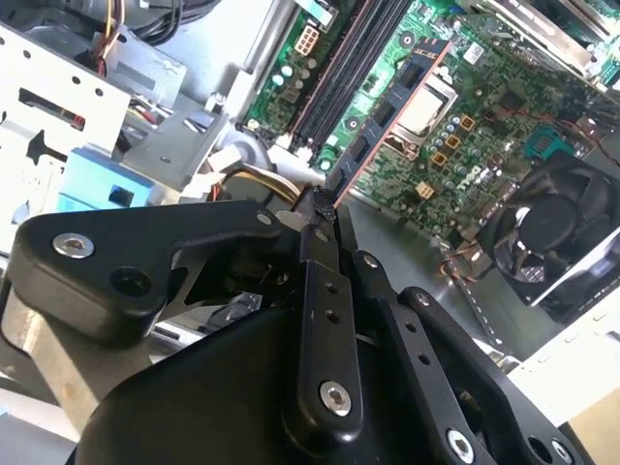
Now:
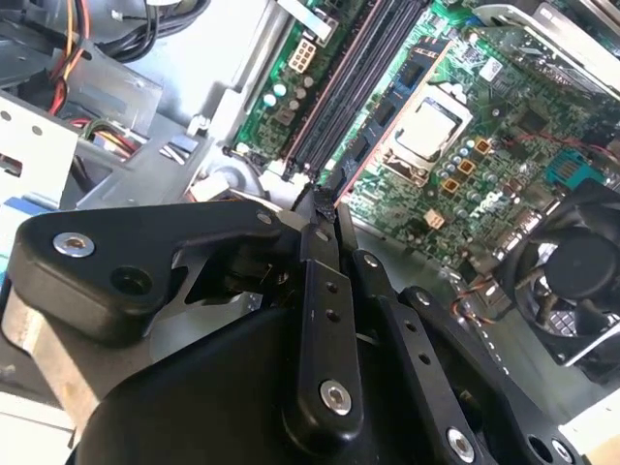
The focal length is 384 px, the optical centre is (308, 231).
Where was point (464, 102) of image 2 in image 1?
[450, 82]
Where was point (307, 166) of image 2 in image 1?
[310, 140]
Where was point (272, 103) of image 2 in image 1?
[280, 83]
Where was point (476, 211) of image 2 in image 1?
[462, 184]
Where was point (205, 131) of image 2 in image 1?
[221, 107]
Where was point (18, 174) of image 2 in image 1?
[81, 129]
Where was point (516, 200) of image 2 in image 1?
[498, 172]
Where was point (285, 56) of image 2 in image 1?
[291, 41]
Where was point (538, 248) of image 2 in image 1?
[515, 213]
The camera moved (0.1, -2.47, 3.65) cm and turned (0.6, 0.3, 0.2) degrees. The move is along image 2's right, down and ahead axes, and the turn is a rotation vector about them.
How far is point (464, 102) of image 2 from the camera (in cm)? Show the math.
In image 1: (450, 82)
Lens distortion: small
With the camera's turn undone = (450, 82) rotated by (-0.6, -0.3, -0.2) degrees = (447, 86)
Shift in x = 447 - 464 = -17 px
Pixels from centre = 447 - 308 = 139 px
Depth = (focal length * move right - pixels from centre * move ahead) / shift = (384 * 0.1 - 139 * 3.65) / (-17) = (38.4 - 507.35) / (-17) = -468.95 / (-17) = 27.6 cm
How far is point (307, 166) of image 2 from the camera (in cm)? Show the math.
In image 1: (310, 140)
Lens distortion: small
With the camera's turn undone = (310, 140) rotated by (-0.6, -0.3, -0.2) degrees = (308, 144)
Shift in y = 144 - 166 = -22 px
Pixels from centre = 144 - 231 = -87 px
Depth = (focal length * move down - pixels from centre * move ahead) / shift = (384 * (-2.47) - (-87) * 3.65) / (-22) = (-948.48 - (-317.55)) / (-22) = -630.93 / (-22) = 28.7 cm
